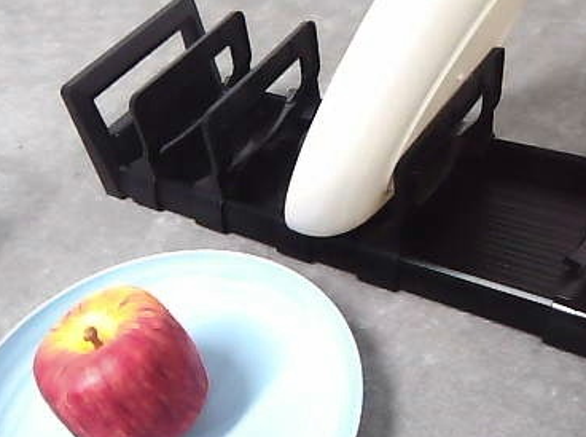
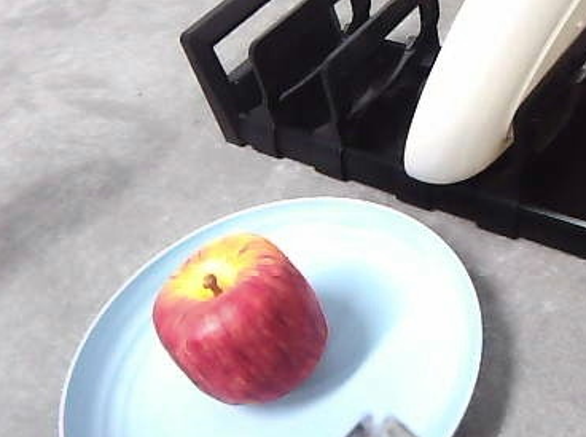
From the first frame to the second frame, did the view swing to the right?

no

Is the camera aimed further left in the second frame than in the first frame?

yes

